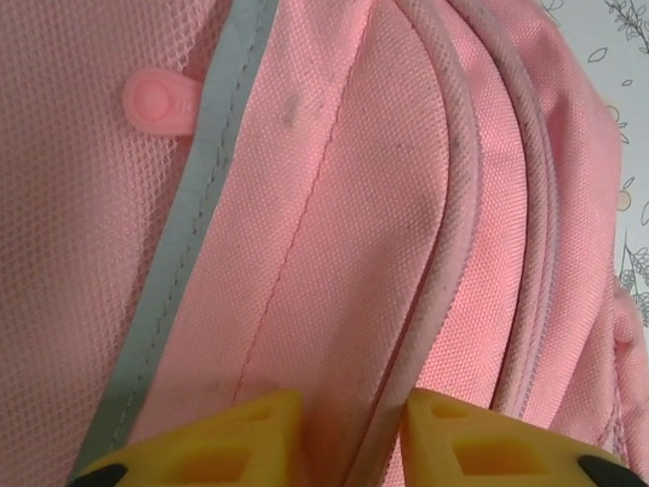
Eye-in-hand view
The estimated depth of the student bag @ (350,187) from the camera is 87 millimetres.
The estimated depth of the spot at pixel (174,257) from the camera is 89 millimetres.
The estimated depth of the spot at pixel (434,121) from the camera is 81 millimetres.
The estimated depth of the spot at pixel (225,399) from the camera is 95 millimetres.
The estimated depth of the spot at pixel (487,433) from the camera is 71 millimetres.
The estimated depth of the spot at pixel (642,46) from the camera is 198 millimetres.
